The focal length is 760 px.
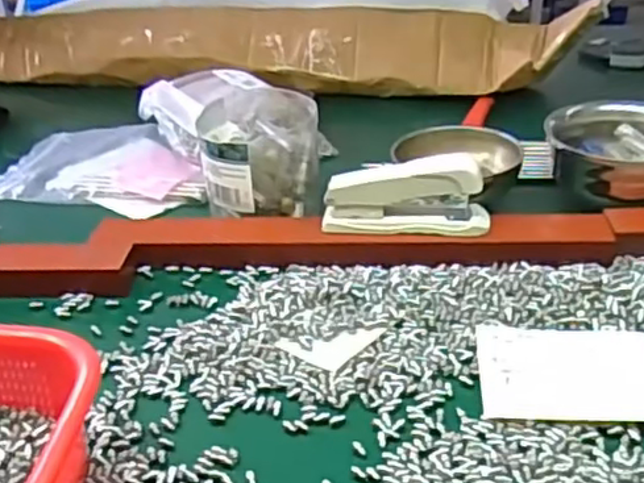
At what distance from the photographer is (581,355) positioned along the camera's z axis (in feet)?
1.552

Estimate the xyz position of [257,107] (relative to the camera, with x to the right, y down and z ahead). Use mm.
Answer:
(-60, -124, 737)

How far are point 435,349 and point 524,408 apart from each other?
0.078m

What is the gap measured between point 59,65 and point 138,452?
70.3 centimetres

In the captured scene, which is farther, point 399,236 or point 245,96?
point 245,96

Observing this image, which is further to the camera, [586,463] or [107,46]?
[107,46]

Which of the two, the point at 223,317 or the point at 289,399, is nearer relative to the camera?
the point at 289,399

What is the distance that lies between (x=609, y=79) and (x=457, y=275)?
561 mm

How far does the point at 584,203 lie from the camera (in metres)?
0.632

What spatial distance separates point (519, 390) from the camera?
0.446 metres

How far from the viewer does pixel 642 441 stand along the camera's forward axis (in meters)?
0.411

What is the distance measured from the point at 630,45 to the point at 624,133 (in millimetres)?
393

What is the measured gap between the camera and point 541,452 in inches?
15.97

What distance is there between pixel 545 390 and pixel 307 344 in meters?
0.155

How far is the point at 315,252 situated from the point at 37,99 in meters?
0.558

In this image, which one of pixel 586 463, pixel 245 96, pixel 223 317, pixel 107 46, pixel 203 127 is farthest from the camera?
pixel 107 46

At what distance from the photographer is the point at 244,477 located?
403 millimetres

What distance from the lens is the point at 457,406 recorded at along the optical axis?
1.455 ft

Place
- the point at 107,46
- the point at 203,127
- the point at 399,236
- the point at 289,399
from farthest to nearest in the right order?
1. the point at 107,46
2. the point at 203,127
3. the point at 399,236
4. the point at 289,399

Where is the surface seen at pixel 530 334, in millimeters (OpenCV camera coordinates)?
(137, 62, 497)

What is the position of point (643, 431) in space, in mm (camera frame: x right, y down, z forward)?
(182, 108, 420)

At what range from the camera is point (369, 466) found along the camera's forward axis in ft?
1.332

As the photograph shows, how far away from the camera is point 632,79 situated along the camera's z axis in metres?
0.973
